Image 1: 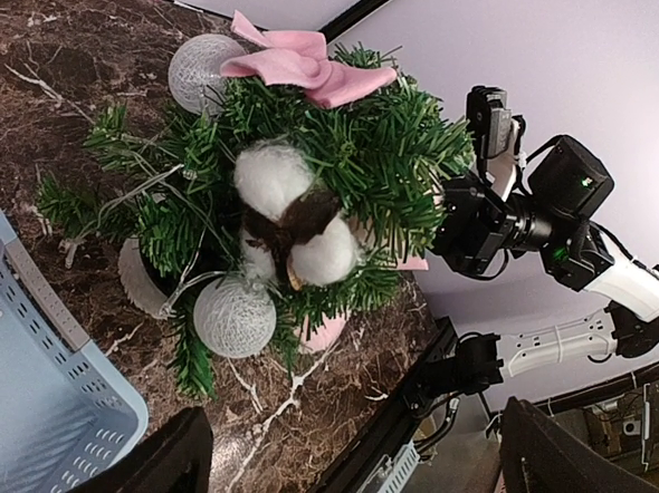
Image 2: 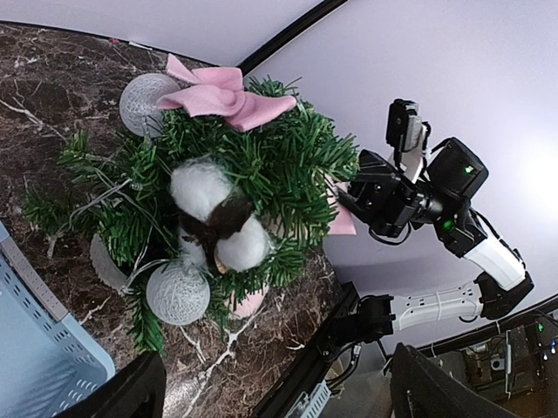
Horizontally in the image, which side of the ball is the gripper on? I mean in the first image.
right
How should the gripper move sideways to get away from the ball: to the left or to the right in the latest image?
right
